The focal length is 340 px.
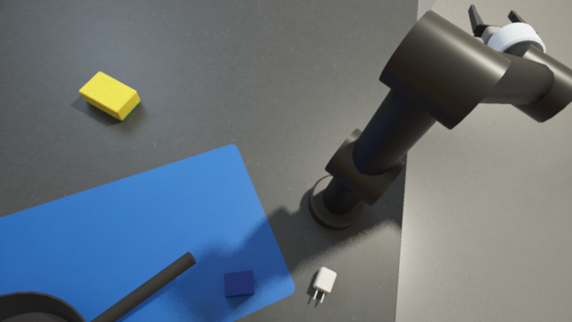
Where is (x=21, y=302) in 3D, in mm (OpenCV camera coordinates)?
(-390, 209, 504)

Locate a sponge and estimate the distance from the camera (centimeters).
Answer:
[110,96], 65.5 centimeters

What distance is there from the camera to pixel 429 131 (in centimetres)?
172.7

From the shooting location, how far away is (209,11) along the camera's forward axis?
83.2 centimetres

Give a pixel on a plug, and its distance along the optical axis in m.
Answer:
[324,281], 0.572 m

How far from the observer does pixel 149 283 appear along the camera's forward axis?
1.652 ft

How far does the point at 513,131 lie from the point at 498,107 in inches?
6.09

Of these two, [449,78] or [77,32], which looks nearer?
[449,78]

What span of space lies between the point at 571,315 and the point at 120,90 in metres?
1.851

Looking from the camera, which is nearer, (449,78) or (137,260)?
(449,78)

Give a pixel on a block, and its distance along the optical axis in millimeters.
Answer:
(239, 284), 530 millimeters

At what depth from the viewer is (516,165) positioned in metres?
1.701

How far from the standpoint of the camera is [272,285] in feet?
1.911

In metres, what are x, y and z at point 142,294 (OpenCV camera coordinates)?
(-0.210, 0.194, 0.499)

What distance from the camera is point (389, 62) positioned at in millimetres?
314

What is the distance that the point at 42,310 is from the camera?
0.519 meters

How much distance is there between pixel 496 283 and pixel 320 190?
1.237 metres

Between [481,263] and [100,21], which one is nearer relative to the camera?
[100,21]

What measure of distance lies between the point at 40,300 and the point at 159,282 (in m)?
0.177

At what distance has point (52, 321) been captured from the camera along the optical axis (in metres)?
0.519
